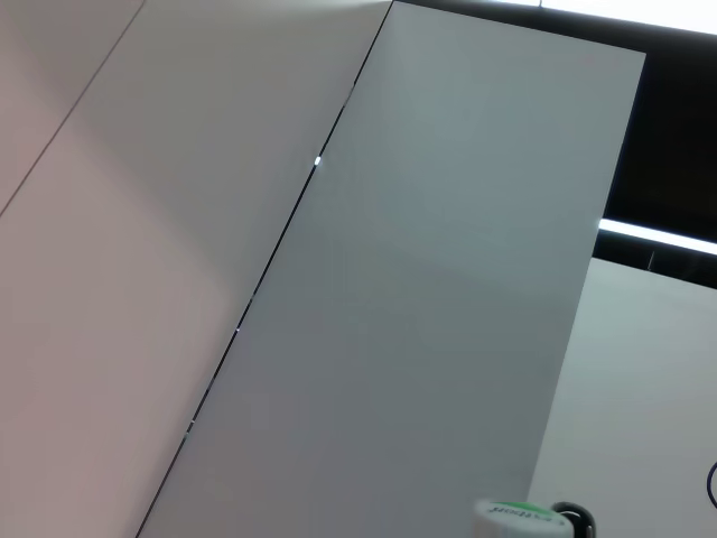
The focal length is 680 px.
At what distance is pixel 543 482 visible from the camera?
262.8 cm

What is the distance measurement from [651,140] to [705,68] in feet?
1.476

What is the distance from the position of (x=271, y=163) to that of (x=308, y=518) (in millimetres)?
428

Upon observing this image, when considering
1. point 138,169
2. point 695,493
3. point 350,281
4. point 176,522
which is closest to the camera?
point 138,169

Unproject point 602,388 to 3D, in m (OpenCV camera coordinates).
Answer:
(1.011, 0.469, 2.770)

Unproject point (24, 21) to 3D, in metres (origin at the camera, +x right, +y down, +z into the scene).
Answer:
(-0.235, -0.180, 0.495)

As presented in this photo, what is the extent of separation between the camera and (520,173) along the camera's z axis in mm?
940

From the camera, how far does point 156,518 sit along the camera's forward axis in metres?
0.793

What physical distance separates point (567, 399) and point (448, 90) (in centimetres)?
204.4

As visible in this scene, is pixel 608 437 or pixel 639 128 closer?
pixel 608 437

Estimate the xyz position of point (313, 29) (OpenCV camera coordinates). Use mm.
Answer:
(-48, -310, 877)

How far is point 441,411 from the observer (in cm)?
80.9

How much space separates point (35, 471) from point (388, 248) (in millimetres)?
494

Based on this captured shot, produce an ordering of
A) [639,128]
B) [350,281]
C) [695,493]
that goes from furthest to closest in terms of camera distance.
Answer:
1. [639,128]
2. [695,493]
3. [350,281]

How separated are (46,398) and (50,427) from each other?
0.103ft

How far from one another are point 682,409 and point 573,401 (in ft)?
1.357

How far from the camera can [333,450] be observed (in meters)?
0.804

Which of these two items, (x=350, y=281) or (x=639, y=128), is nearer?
(x=350, y=281)

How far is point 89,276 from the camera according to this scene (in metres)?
0.608

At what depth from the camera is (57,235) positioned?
56.3 cm

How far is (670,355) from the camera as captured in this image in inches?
110.64

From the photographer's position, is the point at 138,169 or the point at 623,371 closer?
the point at 138,169

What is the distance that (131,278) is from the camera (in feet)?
2.174
